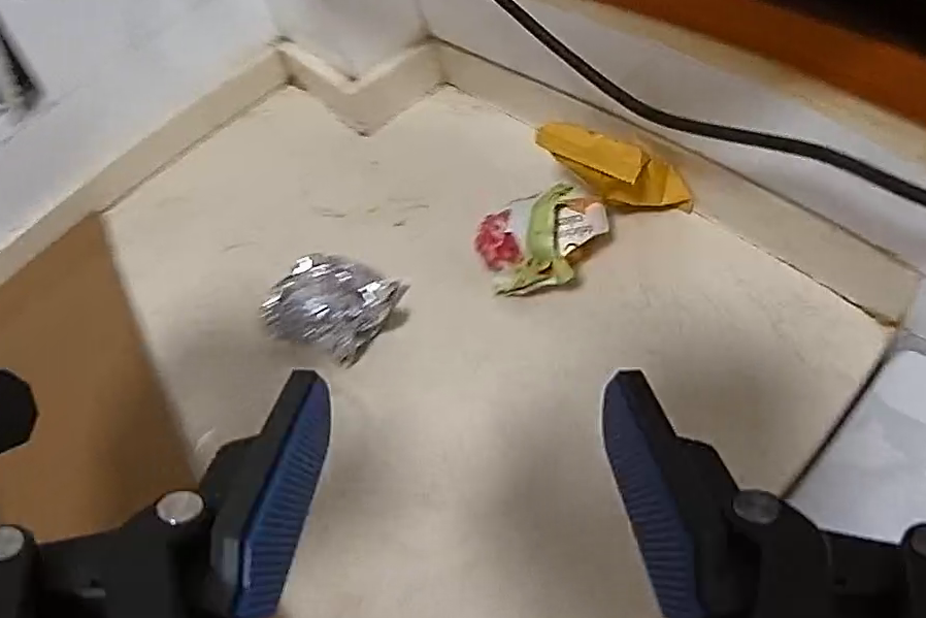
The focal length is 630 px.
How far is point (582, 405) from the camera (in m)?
0.283
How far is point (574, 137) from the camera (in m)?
0.328
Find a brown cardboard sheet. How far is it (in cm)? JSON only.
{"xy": [93, 387], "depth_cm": 36.0}
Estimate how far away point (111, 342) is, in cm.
38.6
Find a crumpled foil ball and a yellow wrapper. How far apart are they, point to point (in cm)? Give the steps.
Crumpled foil ball: pixel (332, 306), depth: about 31.8 cm
Yellow wrapper: pixel (616, 164), depth: about 30.7 cm
Difference across the image: about 16.0 cm
Depth difference = 31.8 - 30.7 = 1.1 cm
Straight-line distance = sqrt(difference across the image^2 + depth difference^2) = sqrt(16.0^2 + 1.1^2) = 16.0 cm
